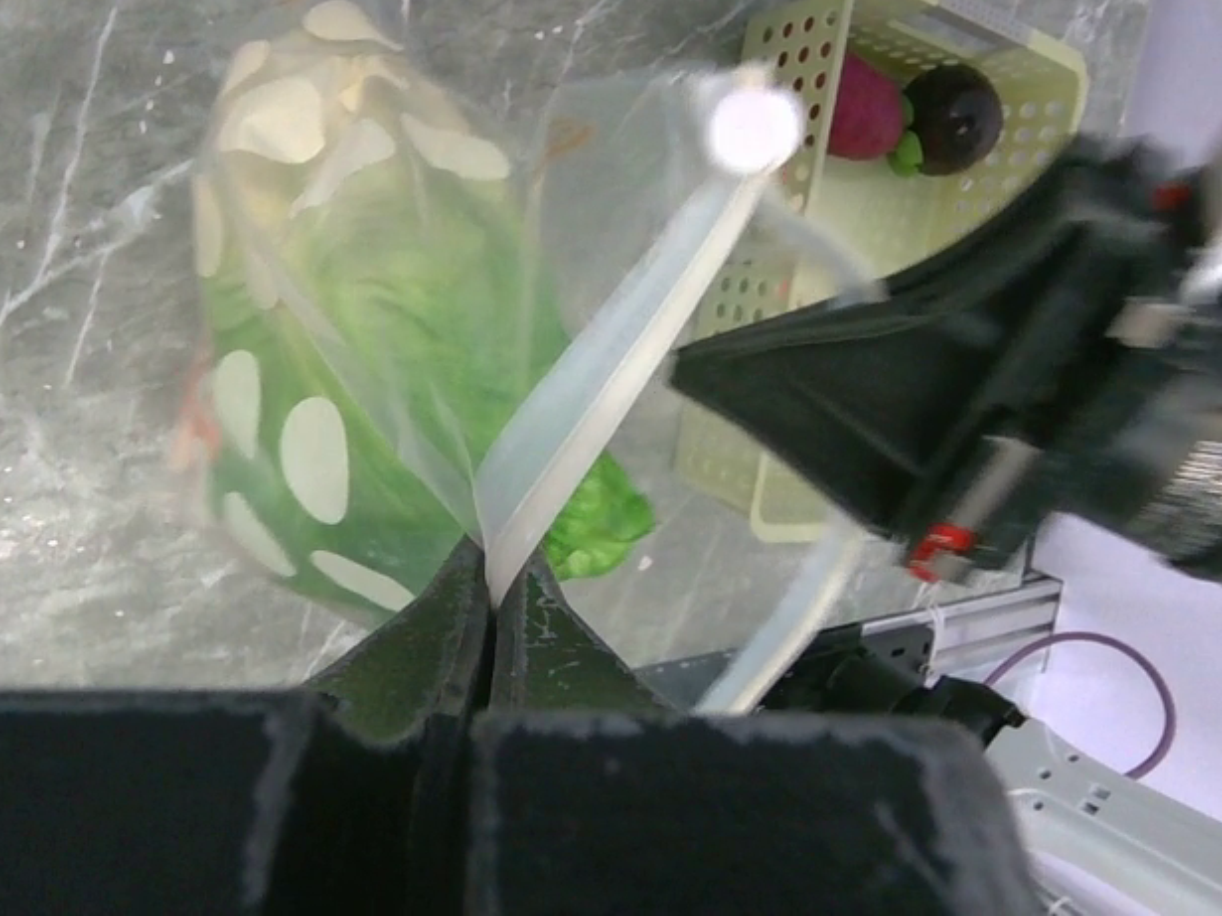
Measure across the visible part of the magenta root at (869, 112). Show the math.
Real size ≈ 4.9 cm
Edge pixels: (860, 159), (878, 70)
Apparent size = sqrt((878 - 860)^2 + (159 - 70)^2) = 91 px
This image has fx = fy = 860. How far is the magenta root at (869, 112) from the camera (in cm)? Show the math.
Distance = focal length * real size / apparent size = 860 * 4.9 / 91 = 46.3 cm
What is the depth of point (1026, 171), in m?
0.526
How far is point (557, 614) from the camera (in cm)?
10.3
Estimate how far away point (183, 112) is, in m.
0.354
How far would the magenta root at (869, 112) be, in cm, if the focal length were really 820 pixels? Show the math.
Distance = focal length * real size / apparent size = 820 * 4.9 / 91 = 44.2 cm
